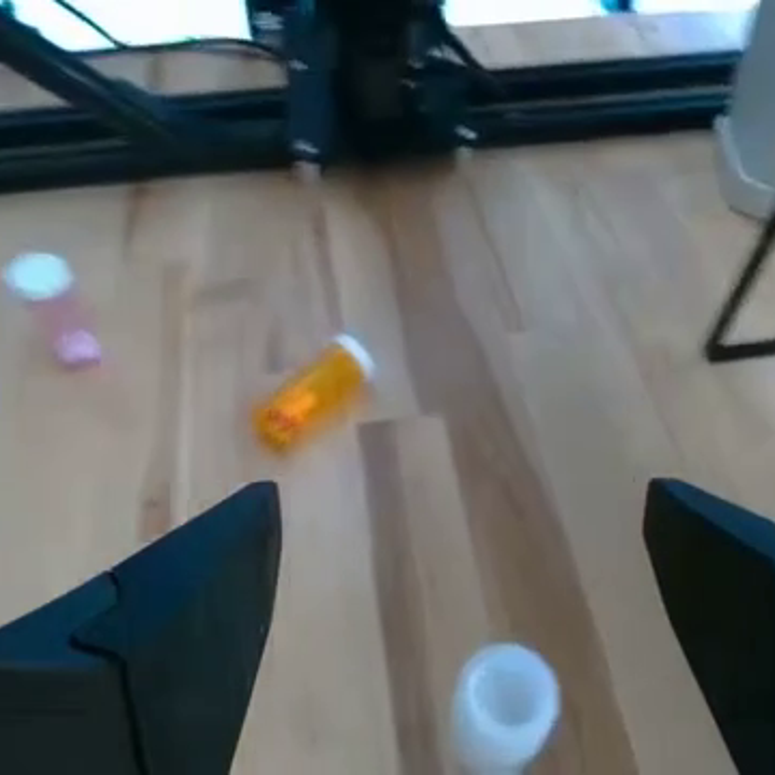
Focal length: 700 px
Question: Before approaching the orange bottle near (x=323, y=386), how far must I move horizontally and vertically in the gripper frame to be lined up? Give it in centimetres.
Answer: Shift 5.2 centimetres to the left and 6.6 centimetres down.

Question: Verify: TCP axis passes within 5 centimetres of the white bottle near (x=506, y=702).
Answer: no

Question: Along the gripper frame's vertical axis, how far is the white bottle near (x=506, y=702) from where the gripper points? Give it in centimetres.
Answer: In the gripper's frame, the vertical correction needed to align with the white bottle near (x=506, y=702) is 11.0 centimetres down.

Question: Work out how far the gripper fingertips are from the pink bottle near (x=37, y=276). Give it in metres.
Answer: About 0.293 metres straight-line.

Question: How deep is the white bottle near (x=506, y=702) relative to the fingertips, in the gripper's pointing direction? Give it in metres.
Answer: Roughly 0.070 metres.

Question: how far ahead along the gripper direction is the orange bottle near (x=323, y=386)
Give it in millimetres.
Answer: Approx. 228 millimetres.

